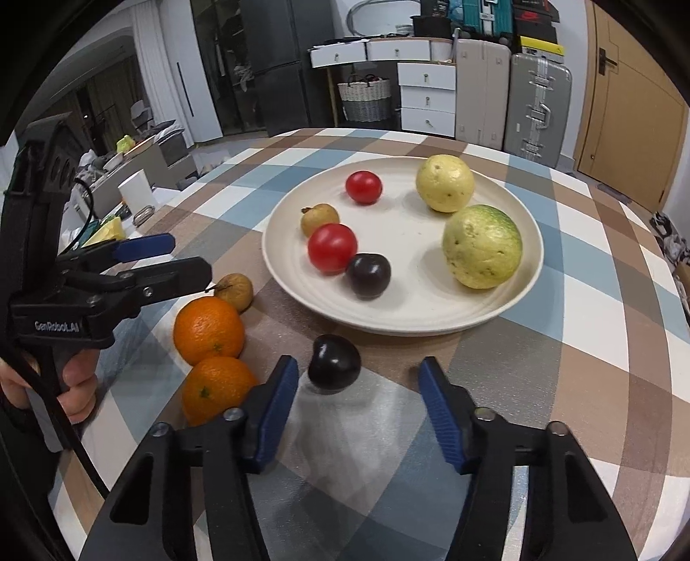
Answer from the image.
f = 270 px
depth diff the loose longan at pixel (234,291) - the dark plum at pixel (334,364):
0.04 meters
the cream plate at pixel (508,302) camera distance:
0.12 meters
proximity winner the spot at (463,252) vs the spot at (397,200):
The spot at (463,252)
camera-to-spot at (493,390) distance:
0.12 meters
